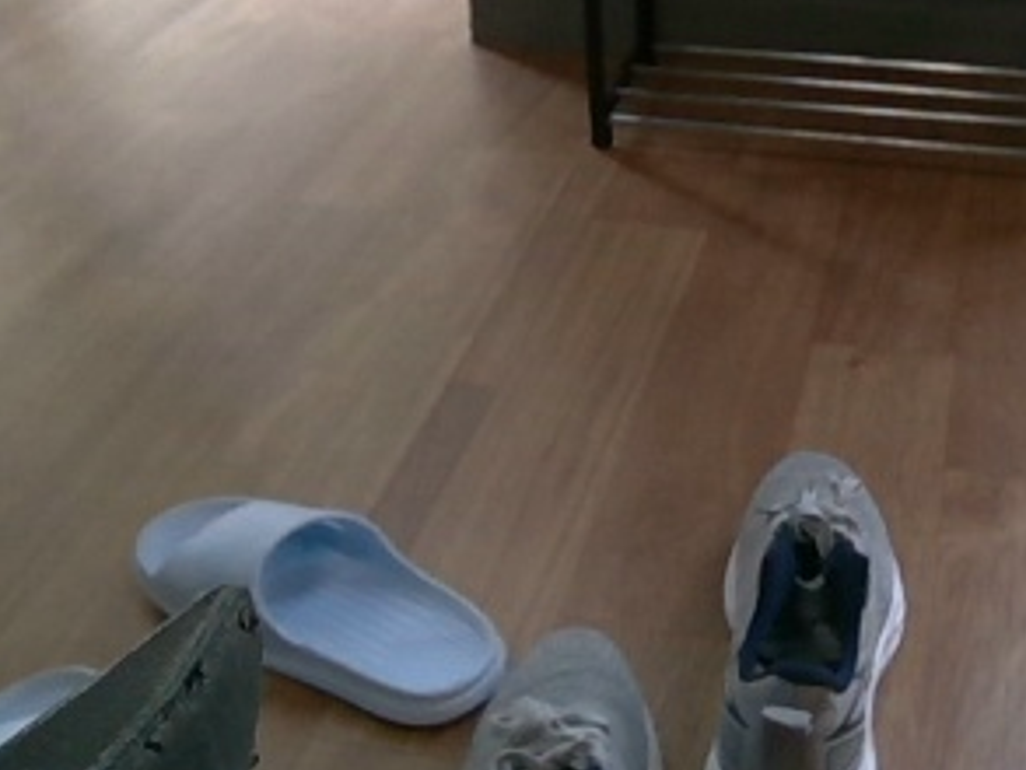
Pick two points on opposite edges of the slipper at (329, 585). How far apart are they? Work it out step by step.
Actual size ≈ 9.2 cm
Edges: (286, 672), (363, 518)
Apparent size = √((363 - 286)² + (672 - 518)²) = 172 px
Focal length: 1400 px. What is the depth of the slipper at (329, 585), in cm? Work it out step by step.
Distance = focal length × actual size / apparent size = 1400 × 9.2 / 172 = 74.9 cm
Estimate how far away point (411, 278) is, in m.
1.11
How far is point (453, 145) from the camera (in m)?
1.32
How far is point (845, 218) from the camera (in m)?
1.20
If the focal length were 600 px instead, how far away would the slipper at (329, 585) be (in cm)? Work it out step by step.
Distance = focal length × actual size / apparent size = 600 × 9.2 / 172 = 32.1 cm
